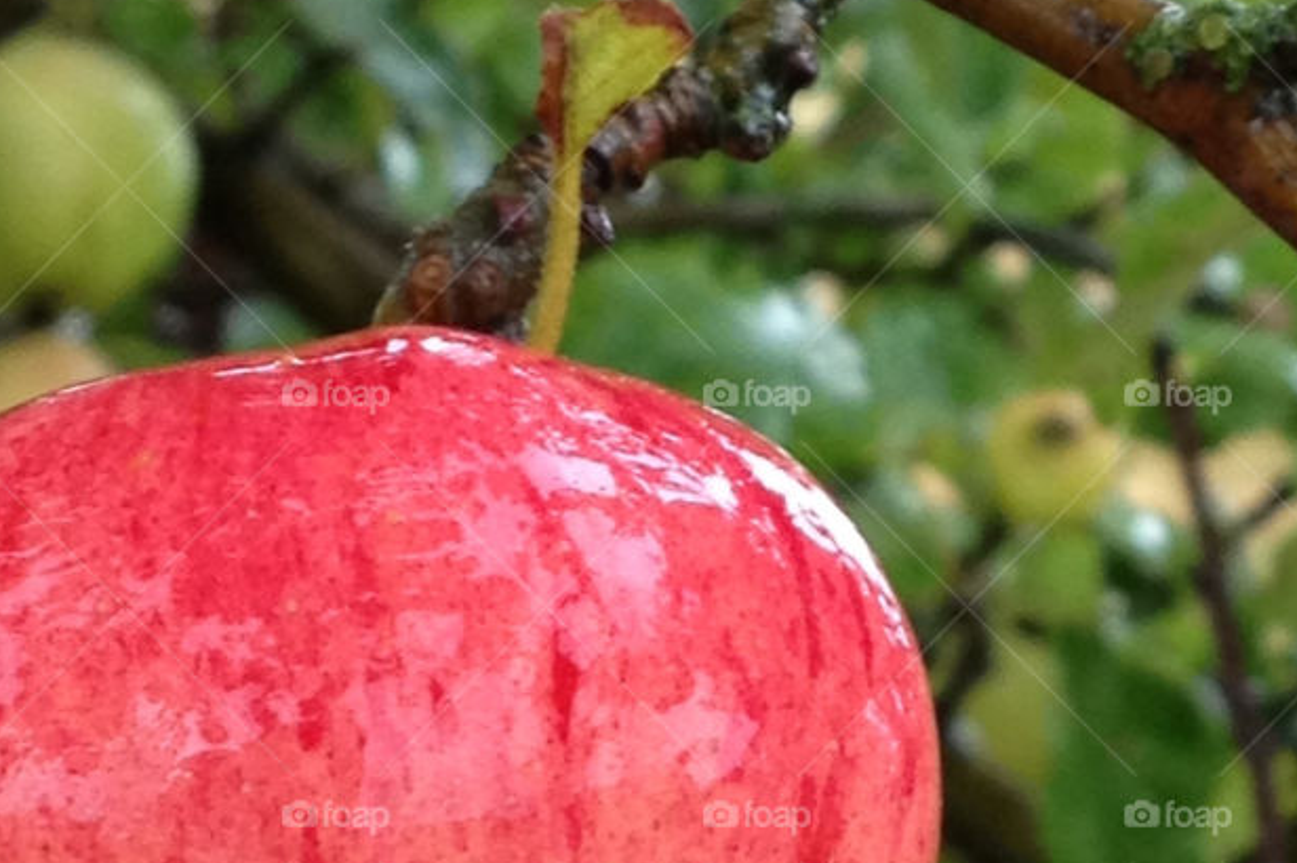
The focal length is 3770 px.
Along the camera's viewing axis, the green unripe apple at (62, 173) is 0.727 m out.
